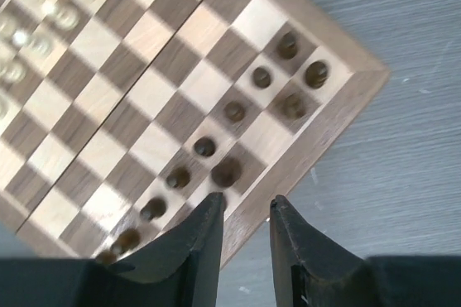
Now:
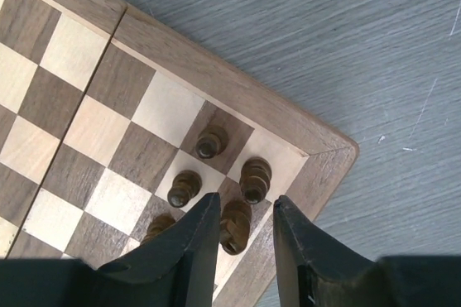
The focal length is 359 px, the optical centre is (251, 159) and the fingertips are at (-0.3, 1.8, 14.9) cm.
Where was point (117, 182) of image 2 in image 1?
[209, 70]
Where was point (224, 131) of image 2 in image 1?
[297, 43]
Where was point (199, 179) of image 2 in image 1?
[271, 76]
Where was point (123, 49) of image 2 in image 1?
out of view
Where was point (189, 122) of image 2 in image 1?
[272, 34]
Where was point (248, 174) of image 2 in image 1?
[311, 73]
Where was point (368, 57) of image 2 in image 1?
[402, 19]
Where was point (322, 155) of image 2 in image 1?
[363, 74]
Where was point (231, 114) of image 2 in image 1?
[303, 33]
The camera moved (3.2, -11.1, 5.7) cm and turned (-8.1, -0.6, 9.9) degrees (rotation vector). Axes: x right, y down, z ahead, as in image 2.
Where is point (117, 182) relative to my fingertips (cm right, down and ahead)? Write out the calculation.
In image 1: (209, 70)
Lens distortion: small
With the camera's turn undone = (209, 70) rotated by (8.1, 0.6, -9.9) degrees = (191, 23)
Shift in y = 23 - 182 = -159 px
Pixels from centre = 23 - 159 = -136 px
Depth = (focal length · move down - pixels from centre · move ahead) / shift = (359 · (-11.1) - (-136) · 5.7) / (-159) = (-3984.9 - (-775.2)) / (-159) = -3209.7 / (-159) = 20.2 cm
Right of the camera = (x - centre x) · depth / focal length = (117 - 251) · 20.2 / 359 = -7.5 cm
Down from the camera = (y - centre y) · depth / focal length = (182 - 159) · 20.2 / 359 = 1.3 cm
Offset = (right, down, depth) - fingertips = (-7.5, 1.3, 20.2) - (-0.3, 1.8, 14.9) = (-7.2, -0.5, 5.3) cm
Is that point where the fingertips would close? no
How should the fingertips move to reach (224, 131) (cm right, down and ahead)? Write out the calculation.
In image 1: (297, 43)
Lens distortion: small
With the camera's turn undone = (297, 43) rotated by (8.1, 0.6, -9.9) degrees = (277, -23)
Shift in y = -23 - 131 = -154 px
Pixels from centre = -23 - 159 = -182 px
Depth = (focal length · move down - pixels from centre · move ahead) / shift = (359 · (-11.1) - (-182) · 5.7) / (-154) = (-3984.9 - (-1037.4)) / (-154) = -2947.5 / (-154) = 19.1 cm
Right of the camera = (x - centre x) · depth / focal length = (224 - 251) · 19.1 / 359 = -1.4 cm
Down from the camera = (y - centre y) · depth / focal length = (131 - 159) · 19.1 / 359 = -1.5 cm
Offset = (right, down, depth) - fingertips = (-1.4, -1.5, 19.1) - (-0.3, 1.8, 14.9) = (-1.1, -3.3, 4.2) cm
Is that point where the fingertips would close? no
